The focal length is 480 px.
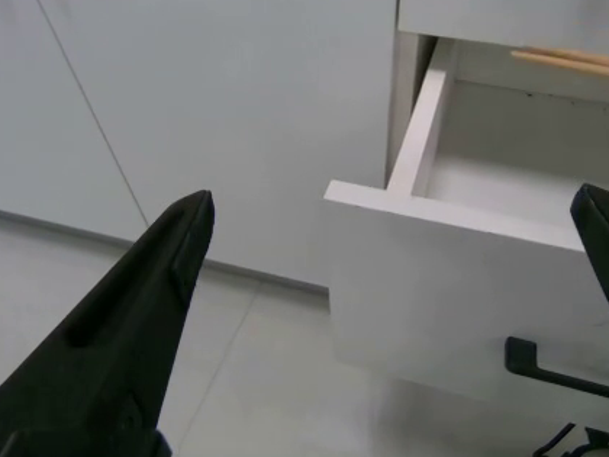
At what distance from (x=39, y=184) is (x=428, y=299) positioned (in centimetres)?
70.4

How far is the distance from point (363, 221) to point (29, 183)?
27.79 inches

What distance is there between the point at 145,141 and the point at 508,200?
1.505 ft

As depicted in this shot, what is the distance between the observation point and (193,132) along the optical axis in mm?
600

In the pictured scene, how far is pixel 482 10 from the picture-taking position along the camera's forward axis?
0.383 meters

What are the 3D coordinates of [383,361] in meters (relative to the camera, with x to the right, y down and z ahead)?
(0.071, 0.119, 0.414)

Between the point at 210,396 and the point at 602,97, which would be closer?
the point at 602,97

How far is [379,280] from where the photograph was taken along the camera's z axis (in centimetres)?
33.2

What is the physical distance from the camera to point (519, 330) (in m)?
0.319

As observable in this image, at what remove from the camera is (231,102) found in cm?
54.6

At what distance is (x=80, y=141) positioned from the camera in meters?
0.690

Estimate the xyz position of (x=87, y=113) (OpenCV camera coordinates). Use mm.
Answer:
(-276, -147, 646)

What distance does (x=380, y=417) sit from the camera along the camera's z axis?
2.310 feet

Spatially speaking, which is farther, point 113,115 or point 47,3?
point 113,115

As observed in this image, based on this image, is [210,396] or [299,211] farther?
[210,396]

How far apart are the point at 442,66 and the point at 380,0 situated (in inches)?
3.41

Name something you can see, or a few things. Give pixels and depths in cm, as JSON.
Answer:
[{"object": "drawer", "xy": [482, 286], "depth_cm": 29.9}]

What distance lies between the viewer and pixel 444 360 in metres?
0.380
